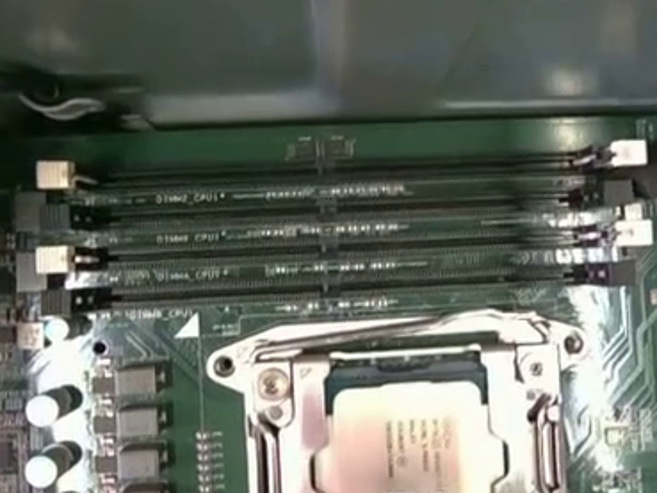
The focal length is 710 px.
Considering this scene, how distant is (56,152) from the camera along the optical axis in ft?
0.628

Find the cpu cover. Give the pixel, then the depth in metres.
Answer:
(549, 408), 0.183 metres

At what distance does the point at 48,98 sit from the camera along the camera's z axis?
6.59 inches

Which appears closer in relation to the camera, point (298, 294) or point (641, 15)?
point (641, 15)

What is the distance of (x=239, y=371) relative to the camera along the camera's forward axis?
0.616 ft

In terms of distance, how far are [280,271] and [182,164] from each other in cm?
3.9

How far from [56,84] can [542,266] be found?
130 millimetres

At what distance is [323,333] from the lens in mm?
188

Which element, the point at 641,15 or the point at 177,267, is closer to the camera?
the point at 641,15

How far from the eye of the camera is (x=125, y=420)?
18.3 centimetres

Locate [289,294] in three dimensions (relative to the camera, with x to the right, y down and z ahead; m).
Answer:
(-0.010, 0.013, 0.189)

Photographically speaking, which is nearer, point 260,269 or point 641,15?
point 641,15

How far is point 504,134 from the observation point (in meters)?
0.190

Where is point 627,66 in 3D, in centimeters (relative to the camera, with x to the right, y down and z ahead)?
(6.7, -4.0, 15.1)

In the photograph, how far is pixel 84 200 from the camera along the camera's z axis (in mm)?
183

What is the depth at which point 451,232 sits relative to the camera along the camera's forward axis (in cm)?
18.9

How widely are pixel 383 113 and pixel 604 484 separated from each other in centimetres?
11.8

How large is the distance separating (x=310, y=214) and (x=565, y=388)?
0.084m
